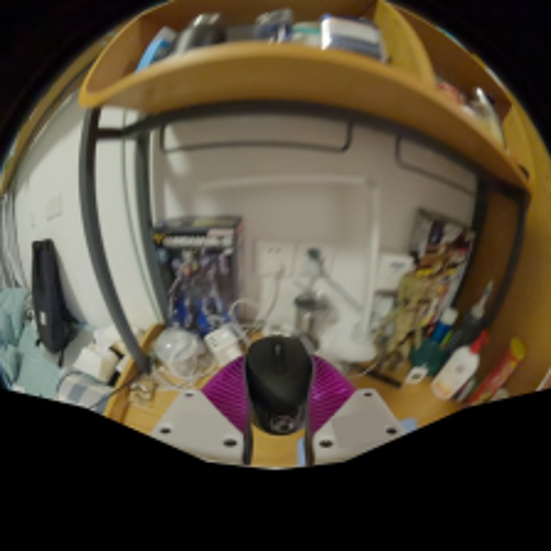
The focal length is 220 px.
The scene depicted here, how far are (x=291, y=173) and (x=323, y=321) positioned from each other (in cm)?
33.2

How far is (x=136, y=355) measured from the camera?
377 millimetres

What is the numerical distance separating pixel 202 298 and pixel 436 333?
648 mm

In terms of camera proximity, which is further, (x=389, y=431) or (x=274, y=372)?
(x=274, y=372)

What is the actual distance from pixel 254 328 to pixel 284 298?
0.116m

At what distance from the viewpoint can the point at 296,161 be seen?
39.8 cm

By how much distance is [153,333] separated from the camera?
0.505m

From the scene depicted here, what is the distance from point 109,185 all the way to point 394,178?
0.704 m

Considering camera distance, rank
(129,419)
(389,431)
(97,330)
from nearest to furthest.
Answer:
1. (389,431)
2. (129,419)
3. (97,330)

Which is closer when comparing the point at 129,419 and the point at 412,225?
the point at 129,419

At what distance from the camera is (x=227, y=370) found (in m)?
0.127

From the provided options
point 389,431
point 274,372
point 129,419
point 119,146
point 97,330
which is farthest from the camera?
point 97,330

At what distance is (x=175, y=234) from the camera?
396mm

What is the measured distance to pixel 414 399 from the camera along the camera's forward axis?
361mm

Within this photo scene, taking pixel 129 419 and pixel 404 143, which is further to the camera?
pixel 404 143

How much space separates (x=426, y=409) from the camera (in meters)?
0.325

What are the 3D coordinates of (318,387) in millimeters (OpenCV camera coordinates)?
(24, 64, 109)

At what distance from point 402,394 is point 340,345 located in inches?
8.46

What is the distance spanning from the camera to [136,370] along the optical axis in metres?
0.395

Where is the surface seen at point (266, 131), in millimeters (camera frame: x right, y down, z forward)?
(-18, -286, 362)

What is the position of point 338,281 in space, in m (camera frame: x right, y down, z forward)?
(0.158, 0.017, 0.531)

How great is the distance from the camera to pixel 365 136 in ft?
1.171

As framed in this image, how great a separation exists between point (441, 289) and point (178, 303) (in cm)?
68.7
